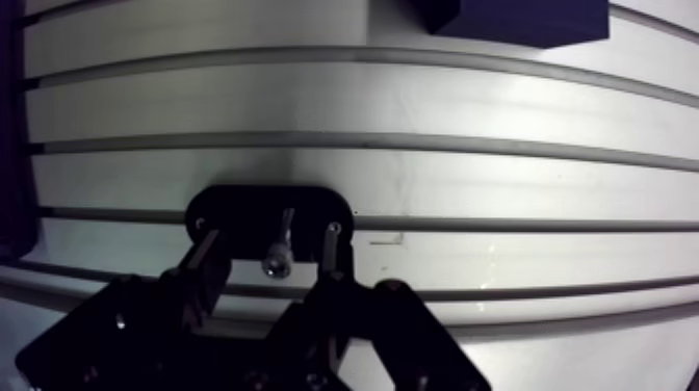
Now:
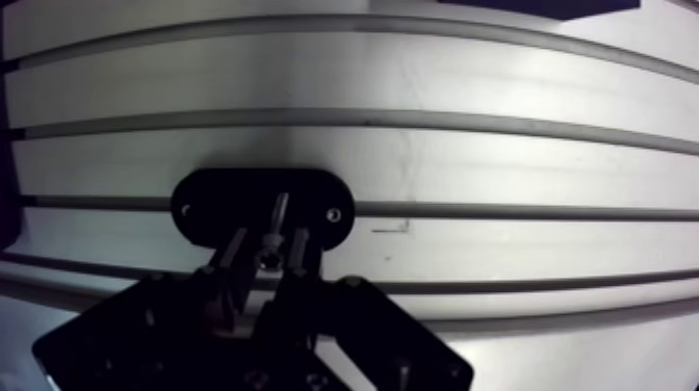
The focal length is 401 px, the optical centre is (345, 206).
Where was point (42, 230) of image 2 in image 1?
[58, 239]
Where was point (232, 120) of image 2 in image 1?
[241, 141]
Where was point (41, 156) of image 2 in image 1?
[59, 170]
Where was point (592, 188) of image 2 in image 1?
[573, 203]
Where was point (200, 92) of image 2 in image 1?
[212, 115]
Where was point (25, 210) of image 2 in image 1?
[42, 220]
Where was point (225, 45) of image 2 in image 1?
[235, 72]
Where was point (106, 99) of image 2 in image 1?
[123, 119]
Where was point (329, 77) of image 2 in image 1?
[330, 103]
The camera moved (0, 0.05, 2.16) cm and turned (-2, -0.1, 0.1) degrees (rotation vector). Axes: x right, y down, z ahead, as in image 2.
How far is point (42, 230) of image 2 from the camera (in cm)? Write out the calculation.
In image 1: (58, 239)
Lens distortion: too large to triangulate
Depth by eye ≈ 23.3 cm
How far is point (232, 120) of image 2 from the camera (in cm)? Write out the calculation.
In image 1: (241, 141)
Lens distortion: small
With the camera's turn undone = (241, 141) rotated by (2, 0.1, -0.1) degrees = (241, 127)
Parallax in x = 241 - 232 = 9 px, too small to triangulate
Depth by eye ≈ 21.0 cm
